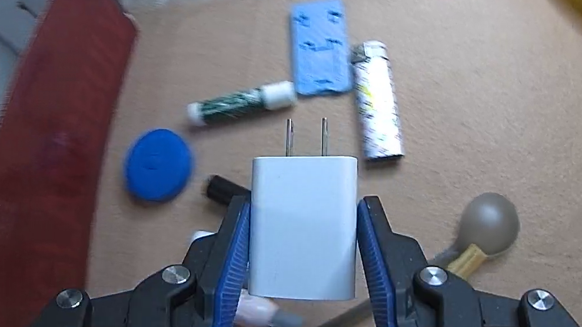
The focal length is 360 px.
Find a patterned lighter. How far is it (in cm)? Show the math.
Position in the image: (379, 109)
Endpoints: (355, 104), (396, 98)
Size in the image = √((396 − 355)² + (104 − 98)²) = 41 px
Actual size ≈ 2.6 cm
Distance = focal length × actual size / size in the image = 360 × 2.6 / 41 = 22.8 cm
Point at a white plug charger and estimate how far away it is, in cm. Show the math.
Position in the image: (303, 229)
Endpoints: (252, 207), (355, 210)
Size in the image = √((355 − 252)² + (210 − 207)²) = 103 px
Actual size ≈ 3.3 cm
Distance = focal length × actual size / size in the image = 360 × 3.3 / 103 = 11.5 cm
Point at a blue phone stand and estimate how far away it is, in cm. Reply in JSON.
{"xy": [320, 47], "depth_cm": 25.0}
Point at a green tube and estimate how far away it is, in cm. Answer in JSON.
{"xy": [240, 103], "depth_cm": 23.2}
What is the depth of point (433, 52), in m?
0.240
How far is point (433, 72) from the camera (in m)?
0.233
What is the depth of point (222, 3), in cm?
29.7
